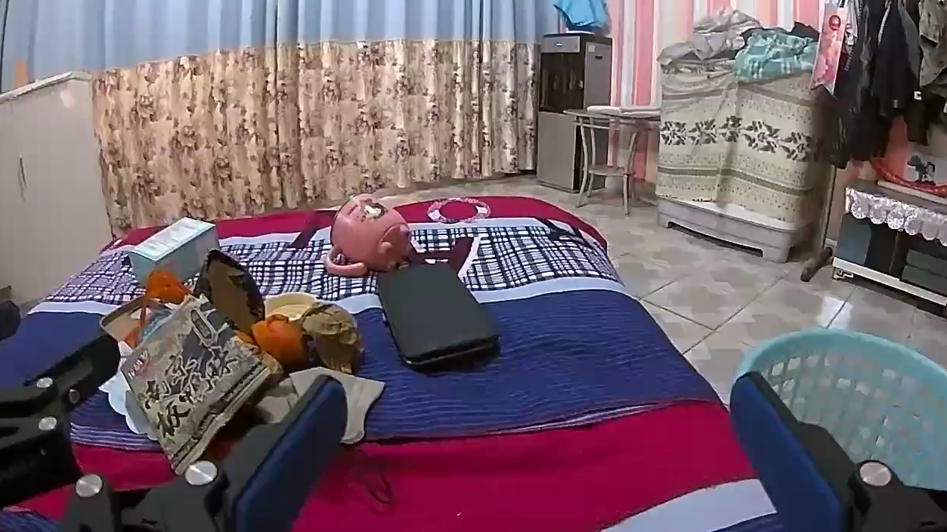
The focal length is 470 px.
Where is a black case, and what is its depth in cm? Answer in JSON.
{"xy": [440, 328], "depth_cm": 36.6}
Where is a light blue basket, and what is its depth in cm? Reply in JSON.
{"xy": [897, 409], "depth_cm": 33.6}
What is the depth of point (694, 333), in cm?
134.0
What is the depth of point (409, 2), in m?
2.438
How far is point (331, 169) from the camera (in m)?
2.465
